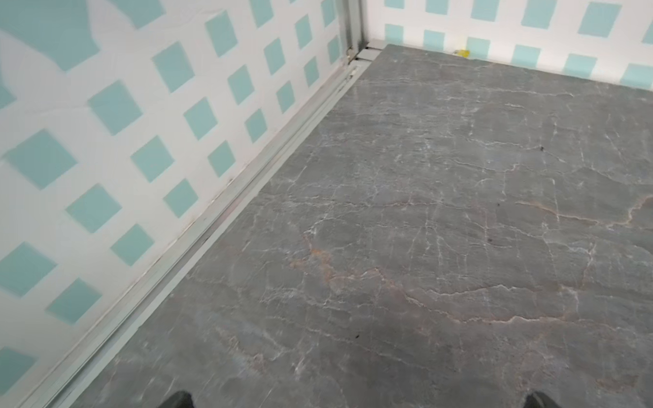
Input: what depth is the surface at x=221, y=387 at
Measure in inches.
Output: Approx. 8.3 in.
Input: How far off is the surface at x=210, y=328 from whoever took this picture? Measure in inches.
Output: Approx. 9.4 in.
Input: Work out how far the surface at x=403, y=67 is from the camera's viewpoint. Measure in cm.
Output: Approx. 40.6 cm.
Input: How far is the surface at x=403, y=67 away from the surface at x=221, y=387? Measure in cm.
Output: Approx. 37.0 cm.
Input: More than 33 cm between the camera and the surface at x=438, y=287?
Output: No.
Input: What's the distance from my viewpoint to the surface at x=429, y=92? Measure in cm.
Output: Approx. 36.6 cm.
